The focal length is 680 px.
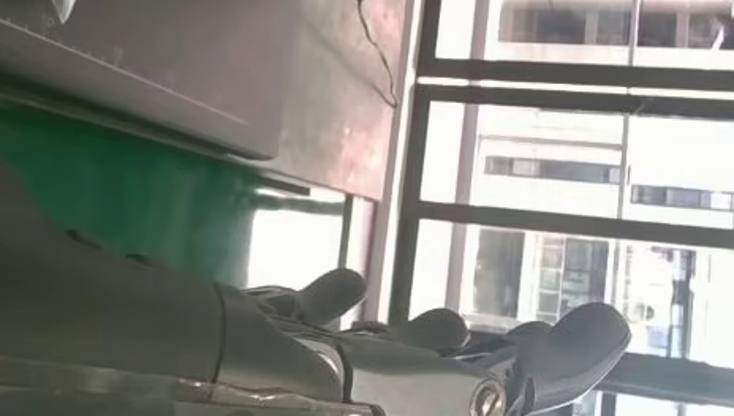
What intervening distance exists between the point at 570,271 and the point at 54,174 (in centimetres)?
140.4

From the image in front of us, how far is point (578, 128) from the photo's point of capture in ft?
5.279

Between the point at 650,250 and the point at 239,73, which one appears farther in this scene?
the point at 650,250

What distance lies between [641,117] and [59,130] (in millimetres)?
1425

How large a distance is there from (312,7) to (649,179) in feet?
4.103

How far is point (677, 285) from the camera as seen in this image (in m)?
1.512

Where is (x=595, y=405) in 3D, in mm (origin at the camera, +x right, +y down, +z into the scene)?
(526, 453, 1550)

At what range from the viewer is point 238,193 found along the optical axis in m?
0.558

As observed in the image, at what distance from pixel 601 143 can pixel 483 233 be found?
370mm

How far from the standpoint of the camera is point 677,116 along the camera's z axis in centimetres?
150.8

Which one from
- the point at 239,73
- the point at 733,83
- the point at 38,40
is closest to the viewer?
the point at 38,40

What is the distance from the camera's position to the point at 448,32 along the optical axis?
1.763 metres

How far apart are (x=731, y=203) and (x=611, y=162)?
0.283 metres

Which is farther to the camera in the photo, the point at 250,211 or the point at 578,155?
the point at 578,155

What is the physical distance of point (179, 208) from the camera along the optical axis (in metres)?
0.495

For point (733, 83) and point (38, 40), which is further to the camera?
point (733, 83)

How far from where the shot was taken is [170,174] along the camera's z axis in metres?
0.479

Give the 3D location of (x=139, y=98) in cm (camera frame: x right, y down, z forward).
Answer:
(-11.6, -5.7, 36.2)

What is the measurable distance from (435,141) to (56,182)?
1.412 meters

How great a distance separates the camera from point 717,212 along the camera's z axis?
147.5cm

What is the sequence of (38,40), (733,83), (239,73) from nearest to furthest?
(38,40) → (239,73) → (733,83)

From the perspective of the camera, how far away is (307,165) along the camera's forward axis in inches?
22.17

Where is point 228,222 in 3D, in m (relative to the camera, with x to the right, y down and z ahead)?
(-0.107, 0.010, 0.553)
